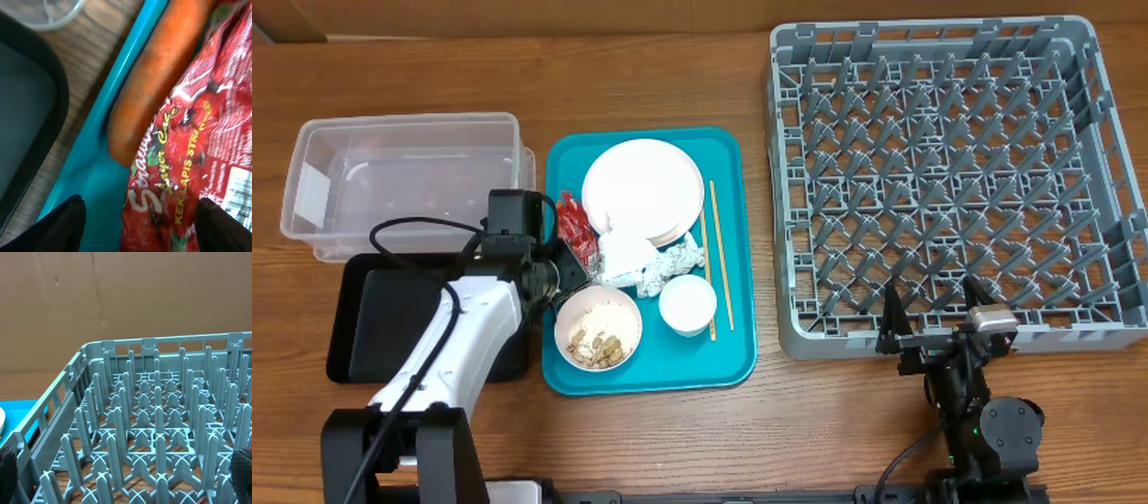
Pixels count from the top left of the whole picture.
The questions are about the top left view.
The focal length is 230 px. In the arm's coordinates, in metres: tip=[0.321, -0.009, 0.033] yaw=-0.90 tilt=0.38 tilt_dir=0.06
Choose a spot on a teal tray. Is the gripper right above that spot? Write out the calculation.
Teal tray: pixel (91, 174)
Spot straight below the gripper: (139, 207)
Error right in the picture ≈ -0.018 m
Error up in the picture ≈ 0.001 m
Picture right, in the arm's axes = (cos(yaw), sin(yaw)) = (cos(-0.90), sin(-0.90)) = (0.622, -0.783)
Picture up, in the arm's axes = (-sin(yaw), cos(yaw)) = (0.783, 0.622)
Move = error right * picture right + error up * picture up = -0.018 * (0.622, -0.783) + 0.001 * (0.783, 0.622) = (-0.010, 0.015) m
Goal = tip + move = (0.321, -0.009) + (-0.010, 0.015) = (0.311, 0.006) m
Distance to move = sqrt((-0.010)^2 + 0.015^2) = 0.018 m
Lined up (within 0.02 m)? 0.018 < 0.02, so yes
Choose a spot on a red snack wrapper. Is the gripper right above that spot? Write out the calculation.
Red snack wrapper: pixel (224, 126)
Spot straight below the gripper: (139, 207)
Error right in the picture ≈ 0.042 m
Error up in the picture ≈ 0.032 m
Picture right, in the arm's axes = (cos(yaw), sin(yaw)) = (cos(-0.90), sin(-0.90)) = (0.622, -0.783)
Picture up, in the arm's axes = (-sin(yaw), cos(yaw)) = (0.783, 0.622)
Move = error right * picture right + error up * picture up = 0.042 * (0.622, -0.783) + 0.032 * (0.783, 0.622) = (0.051, -0.013) m
Goal = tip + move = (0.321, -0.009) + (0.051, -0.013) = (0.372, -0.022) m
Distance to move = sqrt(0.051^2 + (-0.013)^2) = 0.053 m
Lined up (within 0.02 m)? 0.053 >= 0.02, so no
